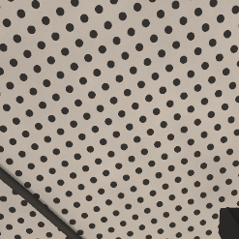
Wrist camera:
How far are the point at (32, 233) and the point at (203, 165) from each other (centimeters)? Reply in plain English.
The distance of the point at (32, 233) from the point at (203, 165) is about 10.7cm.

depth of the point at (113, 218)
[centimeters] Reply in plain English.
The point at (113, 218) appears at a camera distance of 19.4cm.

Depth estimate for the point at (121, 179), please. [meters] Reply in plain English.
Along the camera's viewing axis, the point at (121, 179) is 0.188m out.

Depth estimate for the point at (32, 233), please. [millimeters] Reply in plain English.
The camera sees the point at (32, 233) at a depth of 195mm.

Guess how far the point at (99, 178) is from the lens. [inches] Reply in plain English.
Seen from the camera, the point at (99, 178) lies at a depth of 7.4in.

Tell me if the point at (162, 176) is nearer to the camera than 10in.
yep

